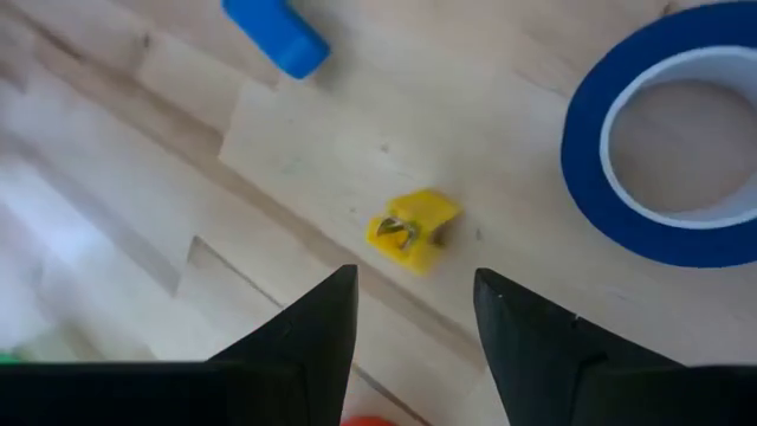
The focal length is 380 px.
Taken left-right from the claw, the blue tape roll seen at (x=674, y=141) is located 0.074 m right.
Taken left-right from the claw, the small yellow staple remover seen at (x=412, y=228) is located 0.001 m left.
Right now, the blue stapler seen at (x=276, y=34) is 0.100 m from the gripper tips.
